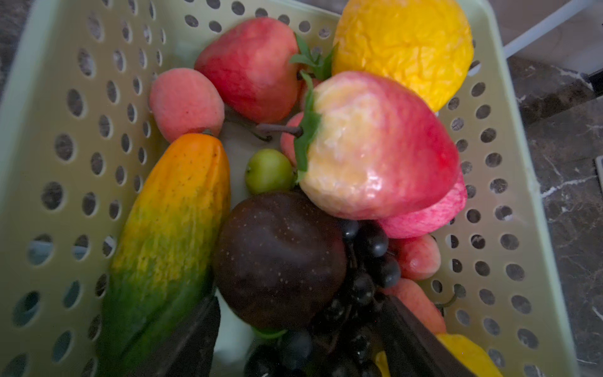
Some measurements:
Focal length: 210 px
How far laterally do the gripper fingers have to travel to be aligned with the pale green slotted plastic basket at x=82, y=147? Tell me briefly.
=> Probably 0.075 m left.
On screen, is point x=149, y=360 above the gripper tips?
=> No.
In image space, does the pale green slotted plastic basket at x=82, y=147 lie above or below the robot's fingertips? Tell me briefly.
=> In the camera image, the pale green slotted plastic basket at x=82, y=147 is above the robot's fingertips.
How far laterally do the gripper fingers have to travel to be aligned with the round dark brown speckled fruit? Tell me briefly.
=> Probably 0.006 m left.
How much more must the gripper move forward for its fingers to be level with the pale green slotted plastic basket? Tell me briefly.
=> 0.012 m or so.
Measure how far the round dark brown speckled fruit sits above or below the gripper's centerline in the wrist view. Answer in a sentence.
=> The round dark brown speckled fruit is 0.031 m up.
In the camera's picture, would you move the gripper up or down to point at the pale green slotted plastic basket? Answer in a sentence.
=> It's up.
